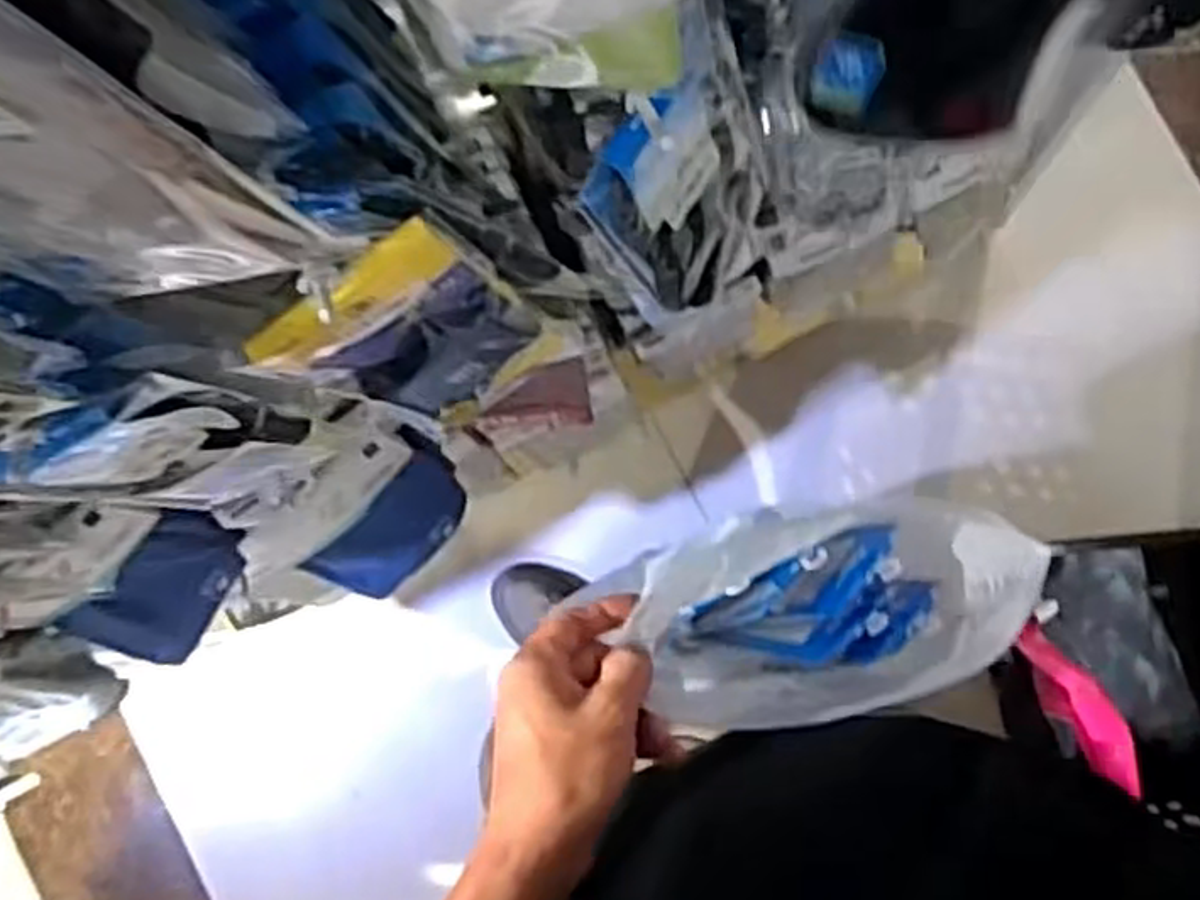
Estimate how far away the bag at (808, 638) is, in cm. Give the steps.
Opposite edges: (570, 604), (1034, 540)
Real size ≈ 28.2 cm
Size in pixels = √((1034 − 570)² + (604 − 540)²) = 468 px
Focal length ≈ 1110 px
Distance = focal length × real size ÷ size in pixels = 1110 × 28.2 ÷ 468 = 66.9 cm
